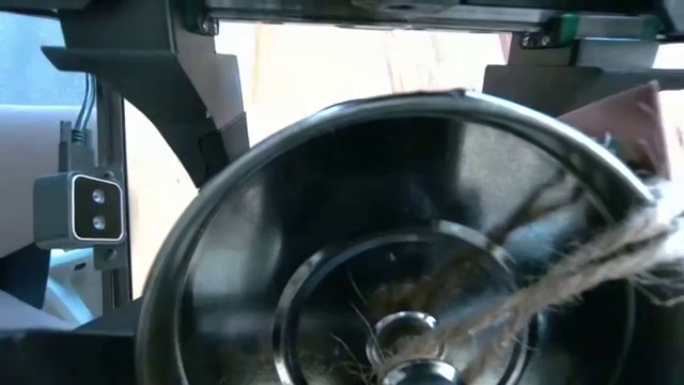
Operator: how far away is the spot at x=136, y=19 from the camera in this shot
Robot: 7.9 centimeters
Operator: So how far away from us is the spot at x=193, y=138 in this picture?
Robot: 11.1 centimeters
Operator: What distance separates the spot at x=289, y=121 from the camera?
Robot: 27.4 centimeters
